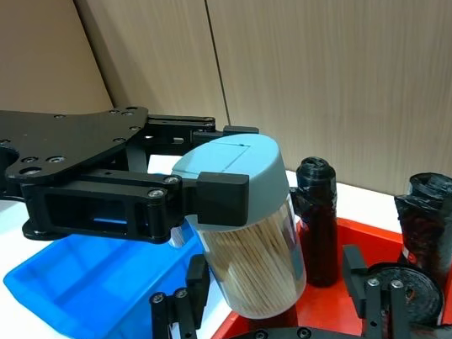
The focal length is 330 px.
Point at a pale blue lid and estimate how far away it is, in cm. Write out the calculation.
Pixel: (246, 154)
Edges: (205, 143), (285, 198)
Size in pixels = √((285 − 205)² + (198 − 143)²) = 97 px
Actual size ≈ 4.8 cm
Distance from the camera = focal length × actual size / size in pixels = 330 × 4.8 / 97 = 16.3 cm
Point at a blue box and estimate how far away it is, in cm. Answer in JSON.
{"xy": [88, 286], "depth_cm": 44.1}
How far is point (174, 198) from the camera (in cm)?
13.1
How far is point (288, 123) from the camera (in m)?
0.583
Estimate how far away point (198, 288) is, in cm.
14.2
